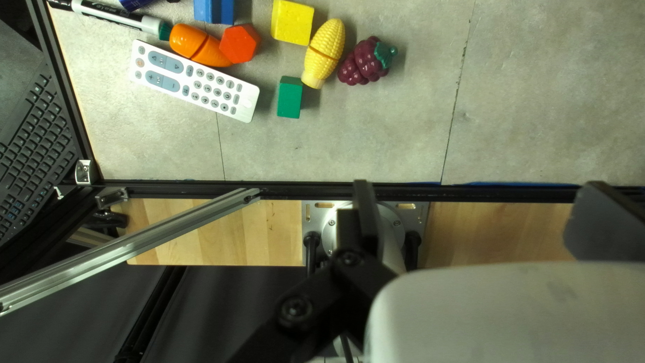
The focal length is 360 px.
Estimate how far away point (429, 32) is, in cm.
41.7
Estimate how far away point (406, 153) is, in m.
0.490
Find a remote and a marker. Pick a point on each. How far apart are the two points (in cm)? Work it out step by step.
Remote: pixel (162, 71), depth ~ 41.7 cm
Marker: pixel (124, 16), depth ~ 39.4 cm
Offset across the image ~ 6.1 cm
Depth offset = 41.7 - 39.4 = 2.3 cm
Total distance = sqrt(offset across the image**2 + depth offset**2) = sqrt(6.1**2 + 2.3**2) = 6.5 cm
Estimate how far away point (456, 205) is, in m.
0.532
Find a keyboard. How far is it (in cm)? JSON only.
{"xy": [39, 156], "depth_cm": 65.9}
